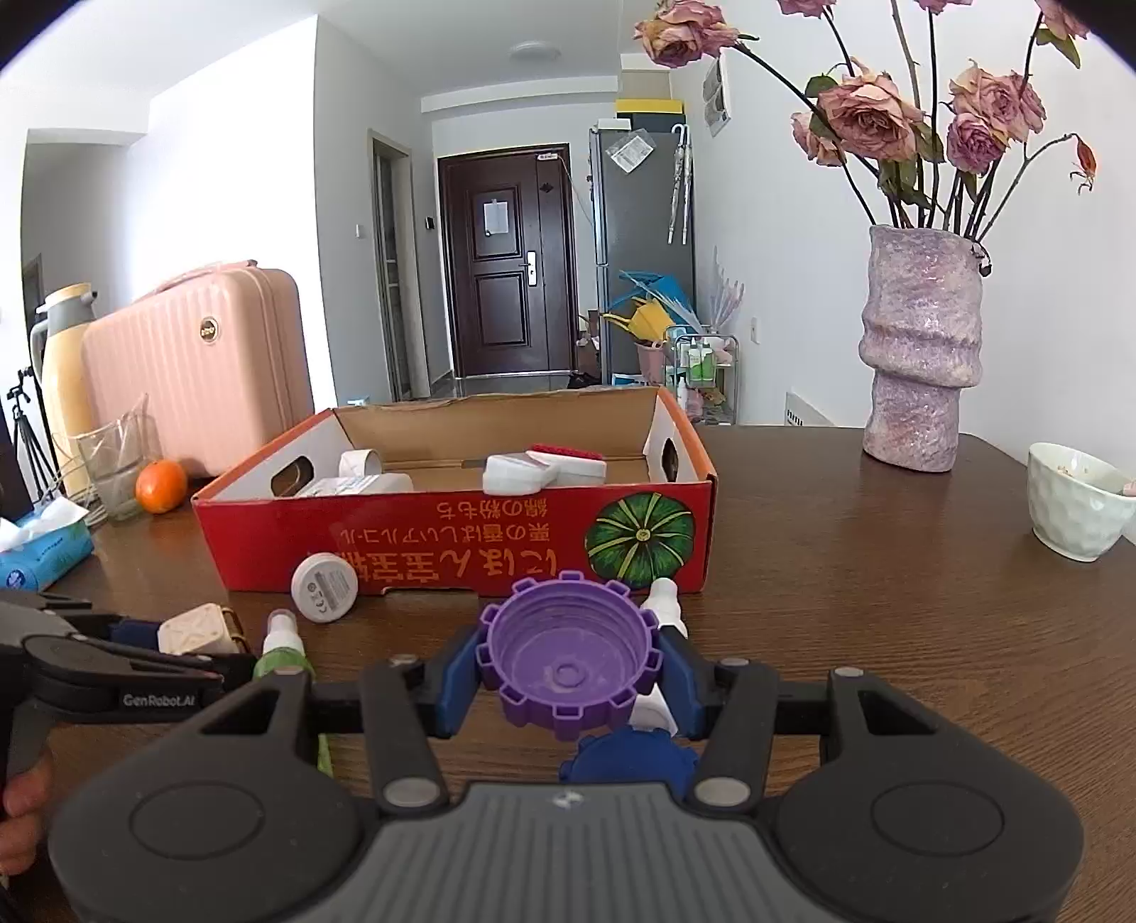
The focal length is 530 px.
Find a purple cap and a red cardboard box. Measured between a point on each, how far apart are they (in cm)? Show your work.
Purple cap: at (569, 652), depth ≈ 13.9 cm
Red cardboard box: at (640, 527), depth ≈ 27.9 cm
Gap in the image plane ≈ 4.8 cm
Depth gap = 27.9 - 13.9 = 14.0 cm
Distance = √(gap in the image plane² + depth gap²) = √(4.8² + 14.0²) = 14.8 cm
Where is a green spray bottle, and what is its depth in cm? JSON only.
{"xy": [282, 649], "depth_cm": 22.3}
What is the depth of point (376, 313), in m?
3.205
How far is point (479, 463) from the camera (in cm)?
50.7
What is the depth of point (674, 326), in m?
2.204
